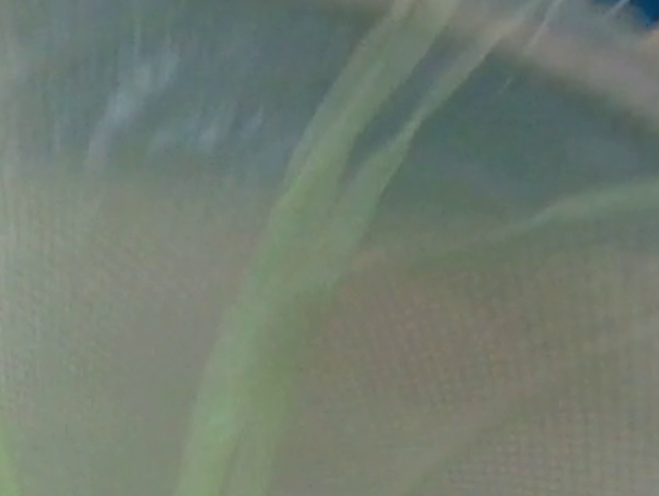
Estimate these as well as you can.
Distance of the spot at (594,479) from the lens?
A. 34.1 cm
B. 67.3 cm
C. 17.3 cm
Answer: C
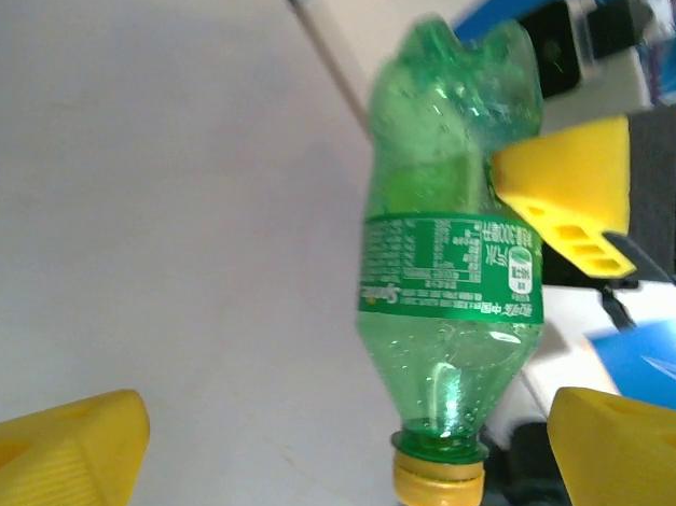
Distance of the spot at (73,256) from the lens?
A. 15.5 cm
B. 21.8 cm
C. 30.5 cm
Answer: C
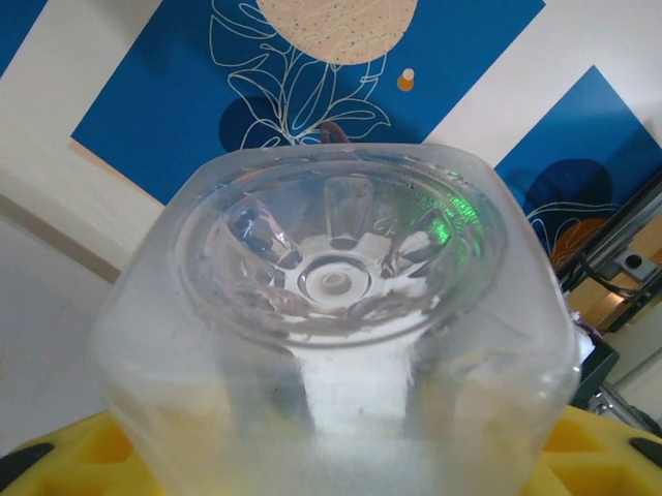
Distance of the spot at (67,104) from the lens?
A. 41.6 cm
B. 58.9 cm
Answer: B
